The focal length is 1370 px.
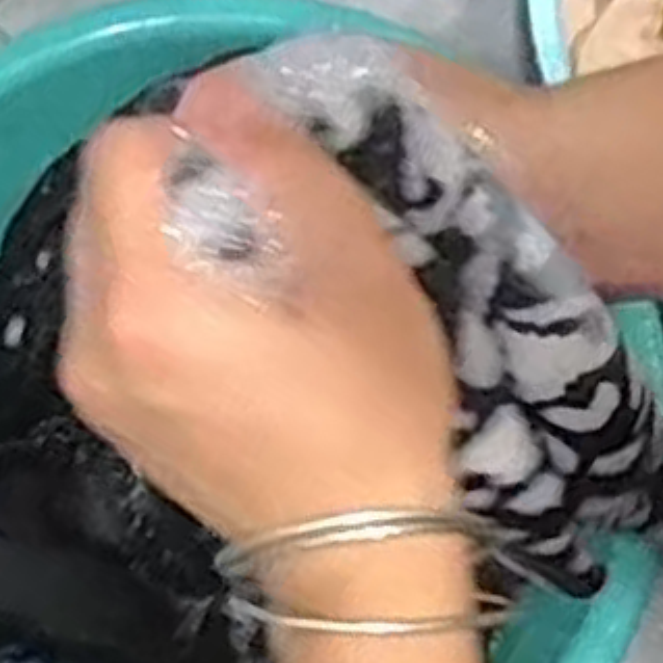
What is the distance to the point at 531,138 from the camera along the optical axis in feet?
0.982

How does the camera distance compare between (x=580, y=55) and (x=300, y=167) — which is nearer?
(x=300, y=167)

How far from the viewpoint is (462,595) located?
0.933 feet

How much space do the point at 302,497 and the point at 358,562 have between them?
1.8 centimetres

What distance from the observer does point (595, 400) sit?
30.8 cm

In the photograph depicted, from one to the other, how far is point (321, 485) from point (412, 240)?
0.180ft

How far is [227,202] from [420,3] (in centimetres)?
52.5

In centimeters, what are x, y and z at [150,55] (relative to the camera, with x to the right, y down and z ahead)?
(-8.0, -12.3, 61.6)

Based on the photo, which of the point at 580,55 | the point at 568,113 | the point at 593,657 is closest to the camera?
the point at 568,113

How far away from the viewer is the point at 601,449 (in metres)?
0.318

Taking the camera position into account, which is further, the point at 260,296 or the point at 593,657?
the point at 593,657

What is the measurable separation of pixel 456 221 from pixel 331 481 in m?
0.061

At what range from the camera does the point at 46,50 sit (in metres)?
0.618

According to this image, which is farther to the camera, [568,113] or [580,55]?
[580,55]

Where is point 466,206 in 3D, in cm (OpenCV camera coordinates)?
(2.8, -2.6, 28.7)

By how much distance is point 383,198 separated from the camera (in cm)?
28.6

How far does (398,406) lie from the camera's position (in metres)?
0.283

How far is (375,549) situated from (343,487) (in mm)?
15

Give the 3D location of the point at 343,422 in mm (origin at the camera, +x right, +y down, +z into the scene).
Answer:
(3, 18, 274)

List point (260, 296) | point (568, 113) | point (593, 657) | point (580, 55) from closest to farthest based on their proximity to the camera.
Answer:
1. point (260, 296)
2. point (568, 113)
3. point (593, 657)
4. point (580, 55)

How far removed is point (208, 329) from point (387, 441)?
1.75 inches

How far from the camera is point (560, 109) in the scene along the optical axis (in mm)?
298

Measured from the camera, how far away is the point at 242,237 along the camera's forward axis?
26.3 cm
